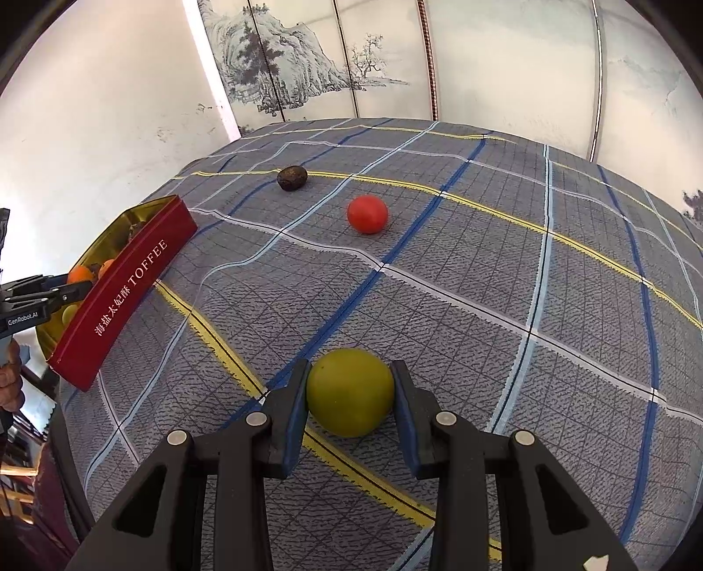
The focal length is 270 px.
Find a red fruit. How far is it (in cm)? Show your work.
Position in the image: (367, 214)
Opposite edges: (346, 214), (389, 214)
Size in pixels = 389 − 346 = 43 px
Real size ≈ 3.2 cm
Distance from the camera = focal length × real size ÷ size in pixels = 270 × 3.2 ÷ 43 = 20.1 cm
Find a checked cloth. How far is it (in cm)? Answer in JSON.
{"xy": [505, 272], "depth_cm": 15.8}
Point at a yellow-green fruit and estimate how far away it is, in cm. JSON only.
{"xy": [349, 397], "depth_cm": 9.1}
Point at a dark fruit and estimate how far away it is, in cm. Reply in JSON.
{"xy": [291, 177], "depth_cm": 27.7}
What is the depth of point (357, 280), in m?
0.175
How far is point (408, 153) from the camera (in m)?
0.314
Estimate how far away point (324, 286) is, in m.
0.176
